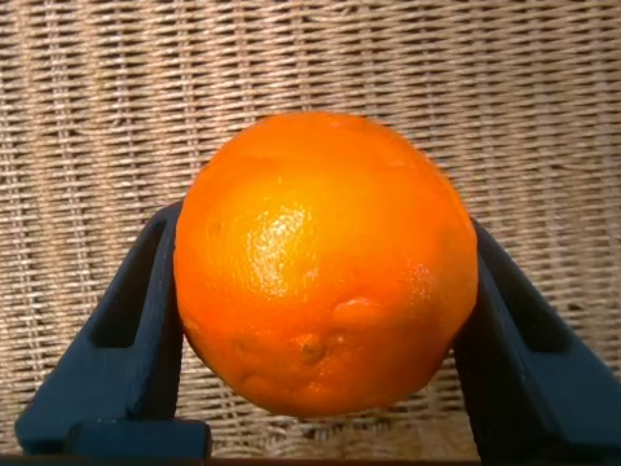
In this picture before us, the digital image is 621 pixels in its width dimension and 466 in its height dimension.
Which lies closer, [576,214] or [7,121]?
[7,121]

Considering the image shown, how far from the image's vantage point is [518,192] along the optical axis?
21.2 centimetres

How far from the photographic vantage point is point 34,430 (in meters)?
0.063

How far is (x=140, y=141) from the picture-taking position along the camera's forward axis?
0.195m

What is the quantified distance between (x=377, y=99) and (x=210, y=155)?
0.085 meters

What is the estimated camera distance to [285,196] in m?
0.079

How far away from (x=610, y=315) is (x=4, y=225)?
297 mm

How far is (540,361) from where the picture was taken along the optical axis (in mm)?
80

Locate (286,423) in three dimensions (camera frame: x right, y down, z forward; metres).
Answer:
(-0.012, 0.091, 0.198)

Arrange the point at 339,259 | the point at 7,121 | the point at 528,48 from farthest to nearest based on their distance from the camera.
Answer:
the point at 528,48 → the point at 7,121 → the point at 339,259

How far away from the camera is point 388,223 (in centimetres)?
7.9

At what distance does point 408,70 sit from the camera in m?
0.207

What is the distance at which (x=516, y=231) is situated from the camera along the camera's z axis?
0.212 metres

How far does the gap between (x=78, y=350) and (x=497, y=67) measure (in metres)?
0.217

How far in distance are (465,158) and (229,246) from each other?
6.45 inches

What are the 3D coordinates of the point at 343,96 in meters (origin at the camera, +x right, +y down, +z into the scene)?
(0.016, -0.066, 0.204)

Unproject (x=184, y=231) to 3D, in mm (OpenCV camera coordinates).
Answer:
(-27, 0, 88)

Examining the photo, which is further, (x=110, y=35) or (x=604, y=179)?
(x=604, y=179)

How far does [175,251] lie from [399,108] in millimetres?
151

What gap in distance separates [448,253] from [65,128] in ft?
0.614

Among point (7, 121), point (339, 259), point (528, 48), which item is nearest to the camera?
point (339, 259)

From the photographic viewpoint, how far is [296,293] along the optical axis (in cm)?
7.5
